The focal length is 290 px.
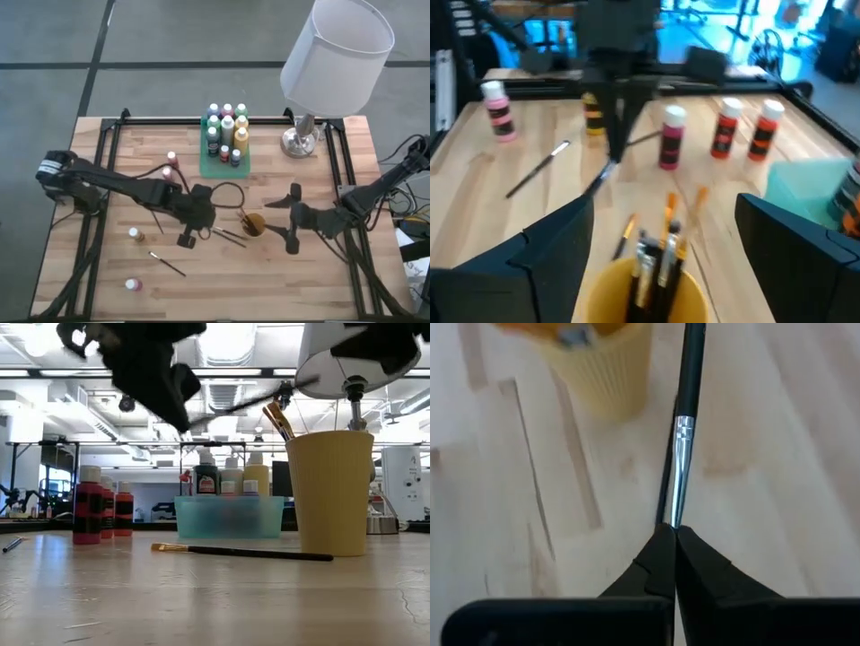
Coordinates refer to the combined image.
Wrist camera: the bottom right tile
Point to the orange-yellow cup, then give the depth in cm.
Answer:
(599,368), 16.3 cm

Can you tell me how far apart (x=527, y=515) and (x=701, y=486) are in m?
0.14

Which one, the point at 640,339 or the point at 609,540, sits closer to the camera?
the point at 640,339

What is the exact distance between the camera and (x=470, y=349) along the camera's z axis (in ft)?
0.90

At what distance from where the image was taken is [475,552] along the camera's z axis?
0.23 m

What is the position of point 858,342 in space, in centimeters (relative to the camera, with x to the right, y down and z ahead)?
(18.6, -12.3, 25.1)

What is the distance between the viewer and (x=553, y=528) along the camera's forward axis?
231 millimetres

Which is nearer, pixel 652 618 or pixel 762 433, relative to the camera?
pixel 652 618

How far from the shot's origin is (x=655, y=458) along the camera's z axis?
0.24m

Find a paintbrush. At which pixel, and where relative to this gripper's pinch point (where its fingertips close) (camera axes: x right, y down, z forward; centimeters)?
(682, 430), offset (0.3, -4.0, -0.5)

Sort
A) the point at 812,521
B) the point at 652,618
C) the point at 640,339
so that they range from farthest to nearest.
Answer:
1. the point at 812,521
2. the point at 640,339
3. the point at 652,618

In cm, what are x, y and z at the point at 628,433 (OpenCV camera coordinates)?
(-1.4, -4.3, 24.5)

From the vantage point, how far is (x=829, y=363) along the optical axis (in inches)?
9.76

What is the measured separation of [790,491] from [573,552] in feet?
0.57

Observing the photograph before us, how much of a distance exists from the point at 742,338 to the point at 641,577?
26.1cm

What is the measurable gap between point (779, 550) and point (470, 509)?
0.815ft

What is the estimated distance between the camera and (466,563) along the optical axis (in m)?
0.23

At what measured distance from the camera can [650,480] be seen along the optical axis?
234 millimetres

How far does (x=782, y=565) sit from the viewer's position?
0.696 ft
